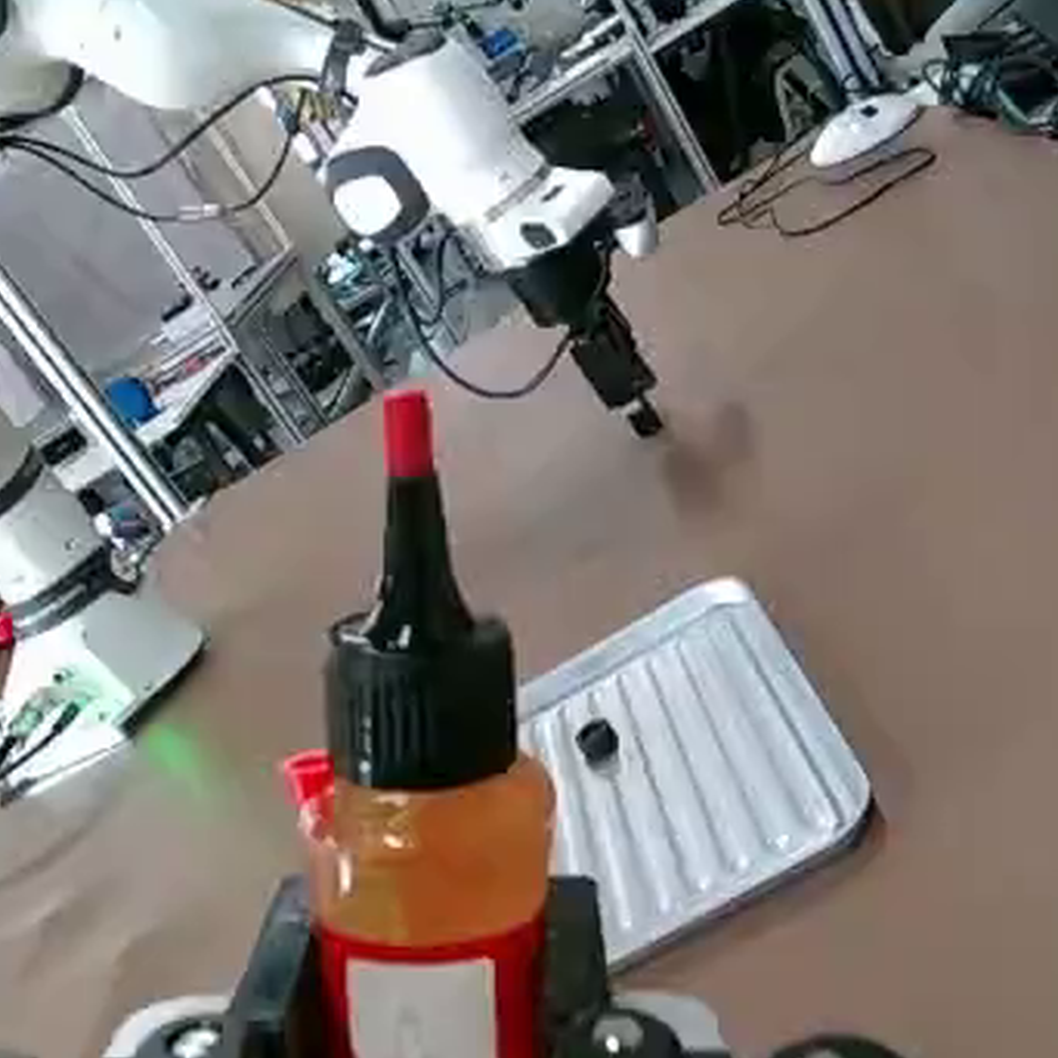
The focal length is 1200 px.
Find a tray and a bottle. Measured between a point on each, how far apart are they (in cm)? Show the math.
Tray: at (731, 787), depth ≈ 57.0 cm
Bottle: at (428, 833), depth ≈ 12.6 cm
Offset across the image ≈ 15.1 cm
Depth offset = 57.0 - 12.6 = 44.4 cm
Total distance = sqrt(offset across the image^2 + depth offset^2) = sqrt(15.1^2 + 44.4^2) = 46.9 cm
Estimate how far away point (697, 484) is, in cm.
89.3
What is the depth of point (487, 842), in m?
0.127
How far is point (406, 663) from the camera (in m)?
0.127
